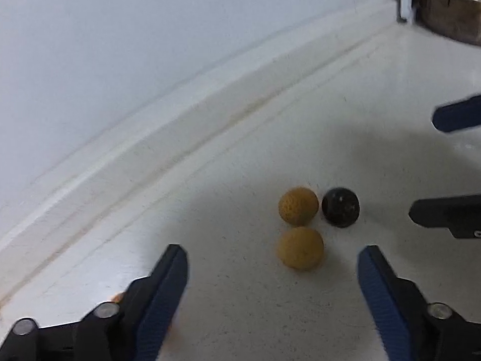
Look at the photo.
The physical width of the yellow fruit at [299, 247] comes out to 29 millimetres.
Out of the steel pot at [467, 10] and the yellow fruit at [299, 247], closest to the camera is the yellow fruit.
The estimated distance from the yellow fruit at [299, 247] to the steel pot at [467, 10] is 454 millimetres.
